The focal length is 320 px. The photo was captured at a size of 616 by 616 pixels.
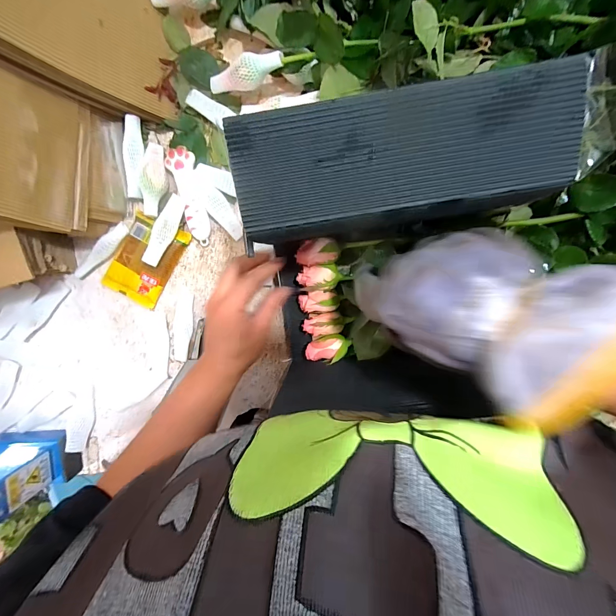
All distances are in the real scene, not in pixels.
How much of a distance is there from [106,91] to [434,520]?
17.96 inches

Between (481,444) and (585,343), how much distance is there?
0.06 metres

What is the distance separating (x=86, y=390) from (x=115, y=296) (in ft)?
0.45

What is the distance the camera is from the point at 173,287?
41.8 centimetres

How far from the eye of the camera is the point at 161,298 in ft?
1.38

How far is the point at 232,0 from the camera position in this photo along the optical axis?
348 millimetres

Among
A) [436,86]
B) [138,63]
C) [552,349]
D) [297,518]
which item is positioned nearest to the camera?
[297,518]

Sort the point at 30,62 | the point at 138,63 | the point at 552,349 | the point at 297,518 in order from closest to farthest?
1. the point at 297,518
2. the point at 552,349
3. the point at 30,62
4. the point at 138,63

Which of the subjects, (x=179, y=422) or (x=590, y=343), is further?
(x=179, y=422)

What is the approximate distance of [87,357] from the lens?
43.7 centimetres

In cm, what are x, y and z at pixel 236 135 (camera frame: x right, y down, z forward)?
(-4.2, -10.2, 18.9)

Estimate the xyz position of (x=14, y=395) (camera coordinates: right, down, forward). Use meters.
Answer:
(-0.402, 0.120, 0.438)

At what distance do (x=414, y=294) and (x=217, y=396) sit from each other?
21.5 cm

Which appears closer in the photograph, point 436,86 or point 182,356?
point 436,86

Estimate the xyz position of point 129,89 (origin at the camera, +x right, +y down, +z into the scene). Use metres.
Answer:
(-0.196, -0.240, 0.351)

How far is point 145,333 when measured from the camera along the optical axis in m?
0.43

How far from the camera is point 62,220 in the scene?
33.1 centimetres

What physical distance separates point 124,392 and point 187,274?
183 mm

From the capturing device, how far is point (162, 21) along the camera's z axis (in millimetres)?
376

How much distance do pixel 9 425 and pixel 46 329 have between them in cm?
14.3

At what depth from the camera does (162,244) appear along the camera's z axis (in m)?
0.39

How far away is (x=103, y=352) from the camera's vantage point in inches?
17.13

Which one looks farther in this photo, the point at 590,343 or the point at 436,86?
the point at 436,86
